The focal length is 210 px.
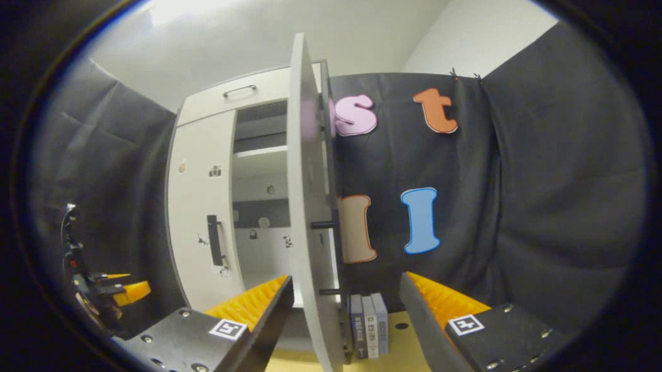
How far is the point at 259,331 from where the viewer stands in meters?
0.069

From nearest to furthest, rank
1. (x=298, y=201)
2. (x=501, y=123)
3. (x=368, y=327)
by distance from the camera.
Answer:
(x=298, y=201) → (x=368, y=327) → (x=501, y=123)

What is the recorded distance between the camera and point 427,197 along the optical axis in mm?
704

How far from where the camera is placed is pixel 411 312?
102 mm

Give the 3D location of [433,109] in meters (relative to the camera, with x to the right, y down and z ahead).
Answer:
(0.420, -0.366, 0.712)

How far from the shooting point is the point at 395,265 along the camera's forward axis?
2.317ft

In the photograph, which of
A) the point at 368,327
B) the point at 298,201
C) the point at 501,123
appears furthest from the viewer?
the point at 501,123

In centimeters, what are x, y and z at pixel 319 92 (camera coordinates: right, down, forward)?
(-3.2, -25.7, 44.5)

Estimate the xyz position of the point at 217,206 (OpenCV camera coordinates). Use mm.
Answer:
(-277, 55, 436)

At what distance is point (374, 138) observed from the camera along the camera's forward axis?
0.760m

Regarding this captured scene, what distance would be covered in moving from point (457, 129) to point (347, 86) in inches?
20.89

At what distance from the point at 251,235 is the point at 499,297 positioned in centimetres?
112.2

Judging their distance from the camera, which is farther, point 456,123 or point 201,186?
point 456,123

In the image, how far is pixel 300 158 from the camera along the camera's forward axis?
19.9 cm

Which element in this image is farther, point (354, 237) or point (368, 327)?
point (354, 237)

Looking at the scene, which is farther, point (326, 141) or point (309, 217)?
point (326, 141)

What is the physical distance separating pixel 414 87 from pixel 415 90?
0.027 metres

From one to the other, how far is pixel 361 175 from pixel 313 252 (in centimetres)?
56.8

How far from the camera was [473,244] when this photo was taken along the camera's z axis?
65.3 centimetres

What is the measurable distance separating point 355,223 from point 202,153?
0.572 m

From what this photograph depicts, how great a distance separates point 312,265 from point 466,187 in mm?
739

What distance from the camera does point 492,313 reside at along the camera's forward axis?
0.055 metres

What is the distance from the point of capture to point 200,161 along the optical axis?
1.513ft
